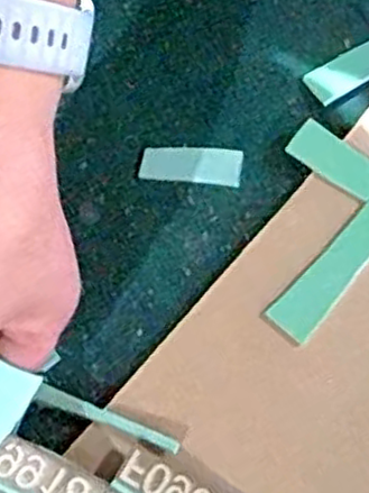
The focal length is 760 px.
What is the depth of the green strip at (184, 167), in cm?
37.5
